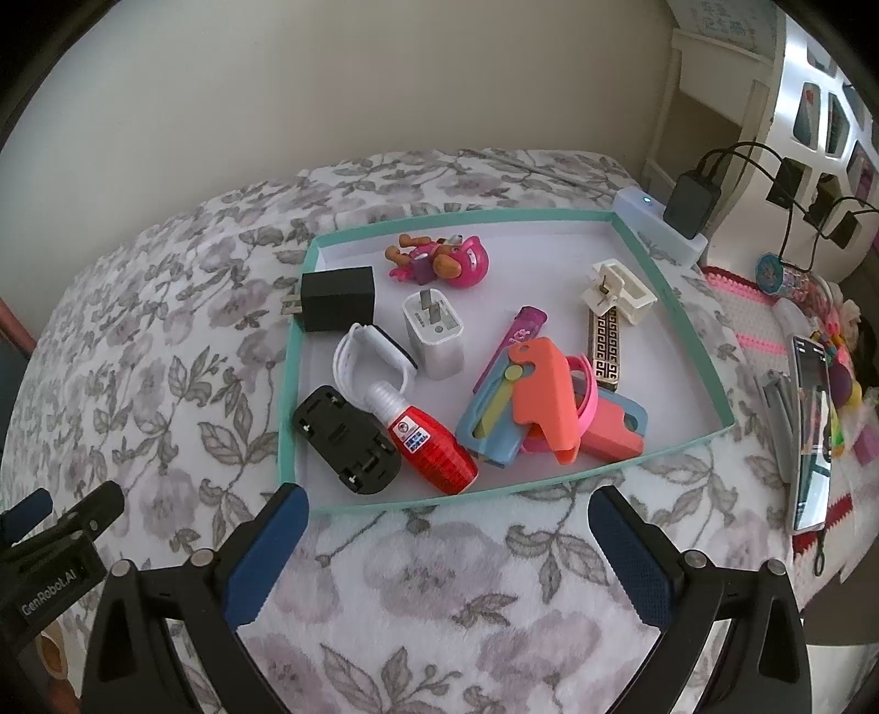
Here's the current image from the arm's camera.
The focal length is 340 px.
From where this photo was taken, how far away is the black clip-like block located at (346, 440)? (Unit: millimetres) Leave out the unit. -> 181
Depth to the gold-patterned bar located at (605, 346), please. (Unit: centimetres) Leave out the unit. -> 21.2
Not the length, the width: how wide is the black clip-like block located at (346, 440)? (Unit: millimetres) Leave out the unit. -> 37
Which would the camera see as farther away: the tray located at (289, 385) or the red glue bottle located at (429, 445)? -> tray
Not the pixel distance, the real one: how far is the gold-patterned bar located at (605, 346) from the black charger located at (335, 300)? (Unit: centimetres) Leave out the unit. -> 18.4
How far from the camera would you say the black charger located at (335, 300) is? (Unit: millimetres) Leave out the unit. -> 209
